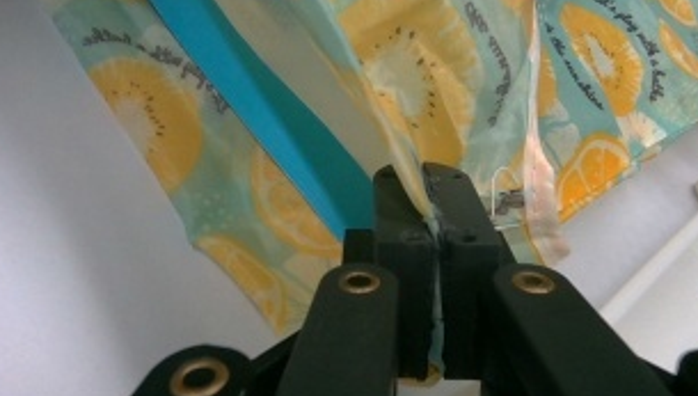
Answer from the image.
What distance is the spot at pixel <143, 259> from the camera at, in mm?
Somewhere near 135 mm.
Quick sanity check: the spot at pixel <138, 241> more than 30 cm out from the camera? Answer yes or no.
No.
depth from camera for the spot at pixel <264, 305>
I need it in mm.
134 mm or so.
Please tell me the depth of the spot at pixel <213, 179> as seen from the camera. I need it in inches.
It's 5.7 in away.
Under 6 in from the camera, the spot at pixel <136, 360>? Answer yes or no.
Yes.
